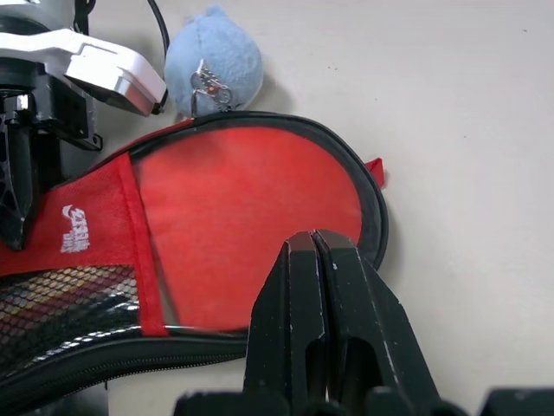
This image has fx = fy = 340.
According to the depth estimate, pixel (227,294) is 19.4 centimeters from the camera.
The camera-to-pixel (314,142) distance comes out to 25.2 centimeters.
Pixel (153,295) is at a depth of 18.7 centimeters.
